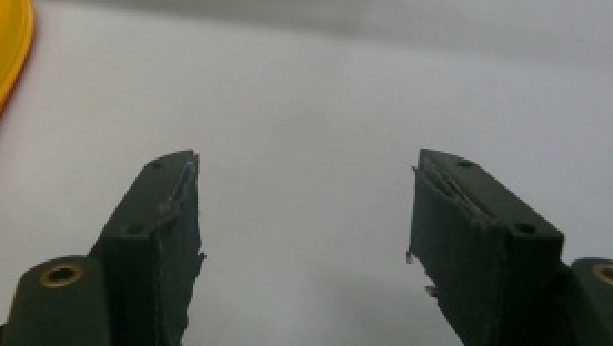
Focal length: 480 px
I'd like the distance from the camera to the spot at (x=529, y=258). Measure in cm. 7.2 cm, roughly.
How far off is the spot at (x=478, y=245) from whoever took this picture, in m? The depth is 0.078 m.
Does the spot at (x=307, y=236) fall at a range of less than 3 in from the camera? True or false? false
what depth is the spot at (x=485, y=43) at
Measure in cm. Somewhere near 19.2 cm.
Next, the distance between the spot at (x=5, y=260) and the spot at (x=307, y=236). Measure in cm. ~9.8 cm
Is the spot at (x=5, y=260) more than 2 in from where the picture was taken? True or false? true
